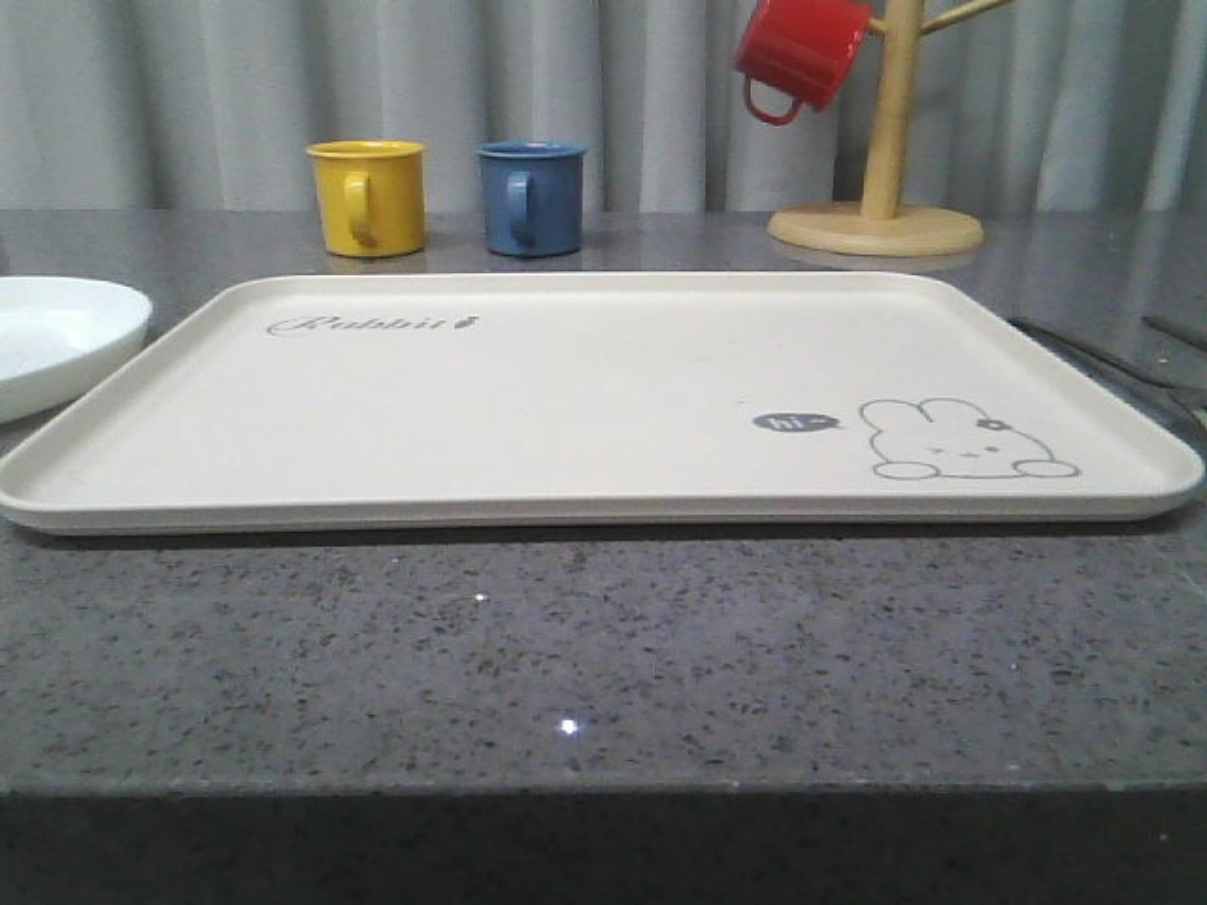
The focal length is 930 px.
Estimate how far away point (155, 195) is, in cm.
82.6
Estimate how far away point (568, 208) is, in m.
0.613
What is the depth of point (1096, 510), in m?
0.271
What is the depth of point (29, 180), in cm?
76.6
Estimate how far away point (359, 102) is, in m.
0.814
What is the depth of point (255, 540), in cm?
27.3
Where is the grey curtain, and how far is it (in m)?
(108, 106), 0.749 m
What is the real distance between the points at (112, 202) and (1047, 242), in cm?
78.3
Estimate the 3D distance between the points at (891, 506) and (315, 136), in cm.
66.1
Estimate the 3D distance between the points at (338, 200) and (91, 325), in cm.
18.6
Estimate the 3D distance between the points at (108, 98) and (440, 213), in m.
0.277
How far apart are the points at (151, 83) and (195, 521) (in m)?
0.691
